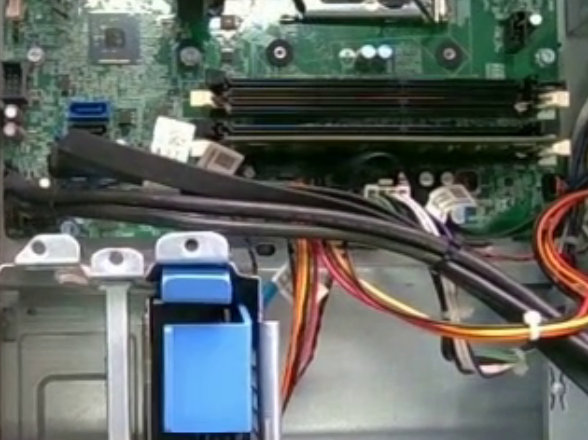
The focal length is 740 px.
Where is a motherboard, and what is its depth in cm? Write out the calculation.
Pixel: (301, 8)
Endpoints: (2, 34), (557, 34)
Size in the image = 557 - 2 = 555 px
Real size ≈ 24.3 cm
Depth = focal length × real size / size in the image = 740 × 24.3 / 555 = 32.4 cm
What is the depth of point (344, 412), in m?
0.334
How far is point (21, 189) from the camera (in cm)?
28.7
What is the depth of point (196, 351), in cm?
17.5
